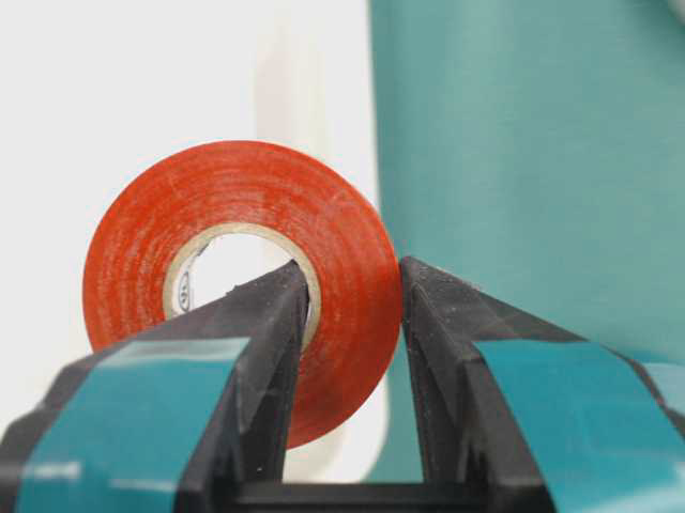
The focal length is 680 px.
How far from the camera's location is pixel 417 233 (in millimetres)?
230

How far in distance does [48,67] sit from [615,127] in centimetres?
19.2

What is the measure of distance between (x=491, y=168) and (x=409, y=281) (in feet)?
0.325

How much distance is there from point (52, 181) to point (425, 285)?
0.154 meters

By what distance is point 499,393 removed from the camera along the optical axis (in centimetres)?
9.1

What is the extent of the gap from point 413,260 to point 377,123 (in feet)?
0.280

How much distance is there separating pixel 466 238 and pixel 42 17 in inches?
6.38

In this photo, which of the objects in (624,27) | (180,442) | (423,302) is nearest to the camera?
(180,442)

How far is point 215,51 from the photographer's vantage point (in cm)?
22.3

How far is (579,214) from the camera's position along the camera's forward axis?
8.95 inches

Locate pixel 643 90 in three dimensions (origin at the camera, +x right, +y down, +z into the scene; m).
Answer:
(0.103, -0.054, 0.224)

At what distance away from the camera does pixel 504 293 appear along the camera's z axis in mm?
230

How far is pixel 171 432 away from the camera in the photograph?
76 mm

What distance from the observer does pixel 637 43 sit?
0.733ft

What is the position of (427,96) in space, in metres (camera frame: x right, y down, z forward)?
(0.032, -0.052, 0.228)

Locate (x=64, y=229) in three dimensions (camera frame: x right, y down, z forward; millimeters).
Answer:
(-92, -8, 235)

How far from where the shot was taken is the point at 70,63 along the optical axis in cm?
23.0

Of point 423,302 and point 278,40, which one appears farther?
point 278,40

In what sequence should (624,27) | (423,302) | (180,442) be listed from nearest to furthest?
(180,442), (423,302), (624,27)

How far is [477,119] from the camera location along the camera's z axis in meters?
0.227

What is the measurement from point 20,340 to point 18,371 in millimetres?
11

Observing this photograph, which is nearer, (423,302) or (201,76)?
(423,302)

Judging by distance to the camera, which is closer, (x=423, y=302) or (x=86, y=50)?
(x=423, y=302)
